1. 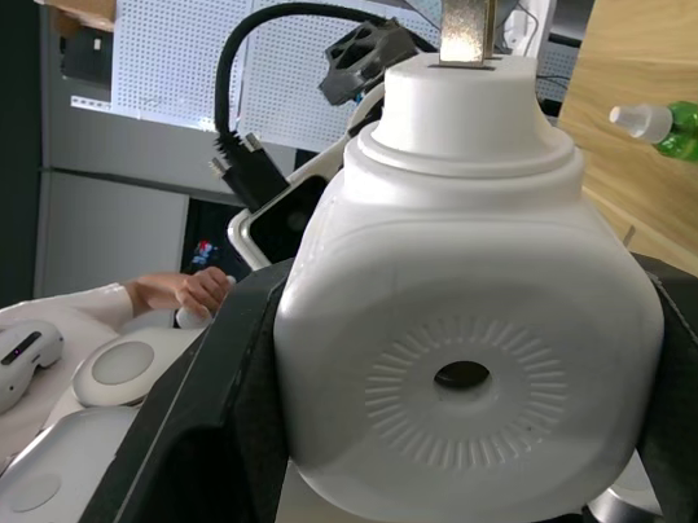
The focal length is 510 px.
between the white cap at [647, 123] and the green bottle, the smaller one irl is the white cap.
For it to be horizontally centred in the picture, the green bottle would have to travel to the left.
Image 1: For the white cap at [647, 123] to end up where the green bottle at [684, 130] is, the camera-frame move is 3.1 cm to the right, 0.4 cm down and 0.3 cm forward.
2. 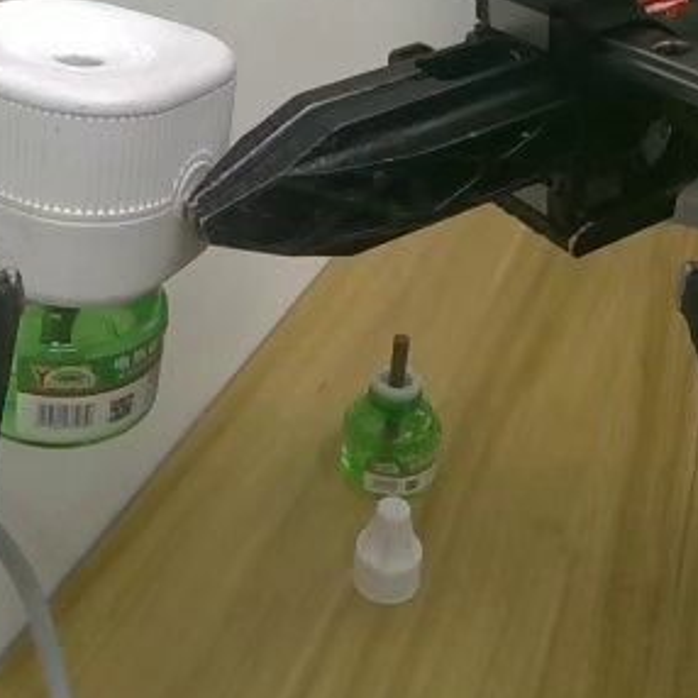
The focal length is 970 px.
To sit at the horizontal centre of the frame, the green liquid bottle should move right.
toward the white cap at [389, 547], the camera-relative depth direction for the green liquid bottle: farther
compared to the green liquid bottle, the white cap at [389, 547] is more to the right in this shot.
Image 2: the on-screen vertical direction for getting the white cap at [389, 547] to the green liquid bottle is up
